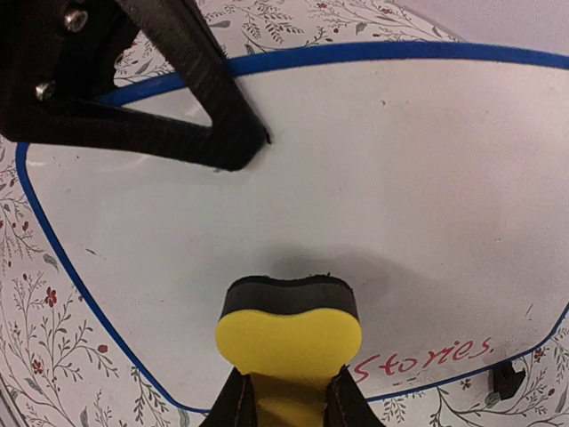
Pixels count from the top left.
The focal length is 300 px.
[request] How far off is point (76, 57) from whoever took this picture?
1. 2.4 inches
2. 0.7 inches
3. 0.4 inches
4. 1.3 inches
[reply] 1.
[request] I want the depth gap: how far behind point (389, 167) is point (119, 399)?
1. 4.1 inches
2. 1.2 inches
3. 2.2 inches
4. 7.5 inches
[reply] 1.
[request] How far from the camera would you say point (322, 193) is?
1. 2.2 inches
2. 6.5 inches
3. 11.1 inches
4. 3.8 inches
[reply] 4.
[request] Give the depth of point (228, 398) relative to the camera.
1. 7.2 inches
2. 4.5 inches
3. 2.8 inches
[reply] 3.
